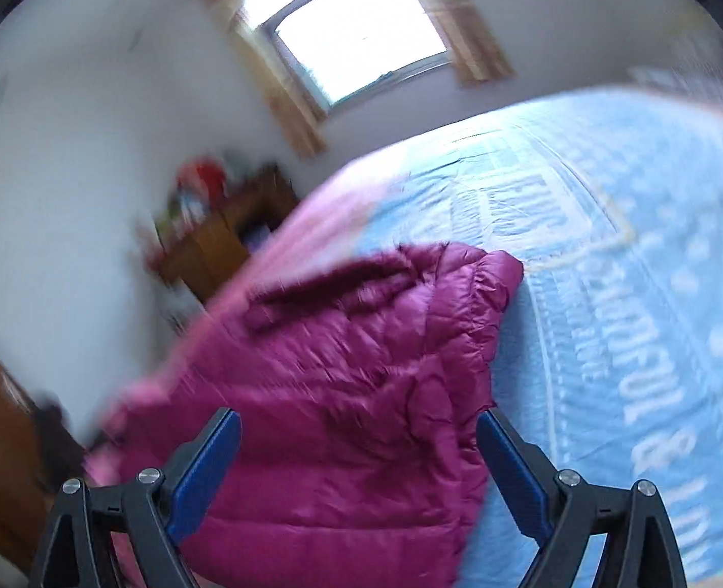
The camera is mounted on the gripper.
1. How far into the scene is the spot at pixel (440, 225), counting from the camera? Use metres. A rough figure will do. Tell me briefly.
The depth of the spot at pixel (440, 225) is 0.44 metres.
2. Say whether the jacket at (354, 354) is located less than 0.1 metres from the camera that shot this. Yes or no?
No
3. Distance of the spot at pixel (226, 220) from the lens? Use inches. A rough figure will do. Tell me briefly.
The spot at pixel (226, 220) sits 68 inches from the camera.
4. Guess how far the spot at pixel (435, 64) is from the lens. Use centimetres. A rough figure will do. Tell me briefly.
The camera sees the spot at pixel (435, 64) at a depth of 150 centimetres.
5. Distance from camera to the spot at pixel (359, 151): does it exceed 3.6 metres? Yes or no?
No
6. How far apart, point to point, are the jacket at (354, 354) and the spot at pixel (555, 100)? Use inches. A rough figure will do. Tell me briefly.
Going straight from the jacket at (354, 354) to the spot at pixel (555, 100) covers 46 inches.
